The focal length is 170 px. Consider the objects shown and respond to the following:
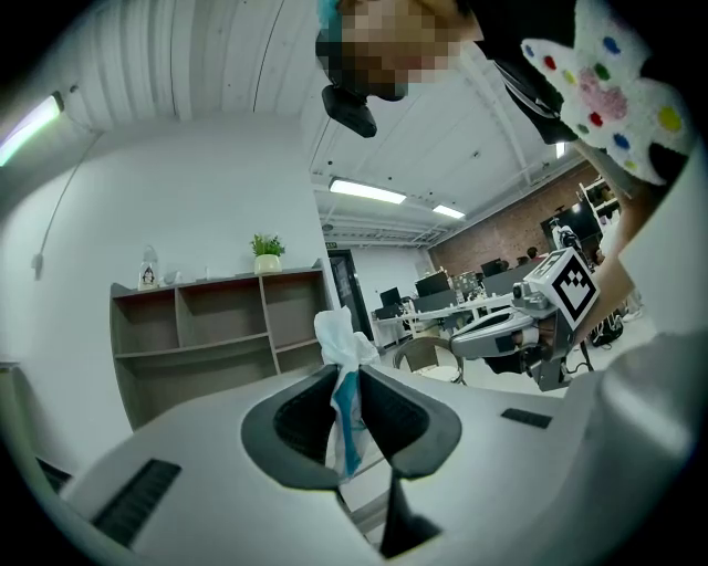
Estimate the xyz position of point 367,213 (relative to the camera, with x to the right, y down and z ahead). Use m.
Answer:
(0.279, -1.371, 3.127)

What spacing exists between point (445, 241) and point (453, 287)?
10.584 feet

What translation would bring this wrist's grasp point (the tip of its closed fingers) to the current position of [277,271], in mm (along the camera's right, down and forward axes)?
(-301, -100, 496)

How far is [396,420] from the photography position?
72mm

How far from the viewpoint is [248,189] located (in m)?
0.73

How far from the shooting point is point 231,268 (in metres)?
0.61

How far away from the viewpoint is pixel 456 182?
2766 mm

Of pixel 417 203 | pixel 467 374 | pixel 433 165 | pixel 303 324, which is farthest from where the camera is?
pixel 417 203

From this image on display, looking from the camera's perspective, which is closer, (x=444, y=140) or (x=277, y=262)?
(x=277, y=262)

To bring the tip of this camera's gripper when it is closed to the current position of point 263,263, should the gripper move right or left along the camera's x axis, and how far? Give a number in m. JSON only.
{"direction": "left", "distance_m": 0.347}

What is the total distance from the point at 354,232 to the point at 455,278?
2337 millimetres

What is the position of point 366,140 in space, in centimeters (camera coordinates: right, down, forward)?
(16.4, -178.4, 170.6)

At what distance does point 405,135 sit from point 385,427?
266.7 centimetres

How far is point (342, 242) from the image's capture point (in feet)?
12.21

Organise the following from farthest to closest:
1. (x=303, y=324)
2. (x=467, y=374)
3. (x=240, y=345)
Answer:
1. (x=467, y=374)
2. (x=303, y=324)
3. (x=240, y=345)

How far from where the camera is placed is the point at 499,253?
12.248 ft

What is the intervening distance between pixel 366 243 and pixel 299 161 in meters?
3.08

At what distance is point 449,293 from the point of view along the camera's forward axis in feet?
7.28

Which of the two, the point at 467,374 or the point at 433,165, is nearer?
the point at 467,374

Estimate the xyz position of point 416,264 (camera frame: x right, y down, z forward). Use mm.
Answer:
(1860, -558, 4746)

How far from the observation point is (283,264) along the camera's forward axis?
73.4 centimetres

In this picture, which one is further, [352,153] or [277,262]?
[352,153]

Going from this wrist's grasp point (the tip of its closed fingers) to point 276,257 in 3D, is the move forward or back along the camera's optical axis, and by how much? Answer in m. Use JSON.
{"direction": "forward", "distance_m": 0.516}

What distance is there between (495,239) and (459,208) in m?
1.40

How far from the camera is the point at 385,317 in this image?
11.461 feet

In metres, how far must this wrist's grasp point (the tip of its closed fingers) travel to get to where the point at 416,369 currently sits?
1.51

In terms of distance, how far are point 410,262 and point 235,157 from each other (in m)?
4.60
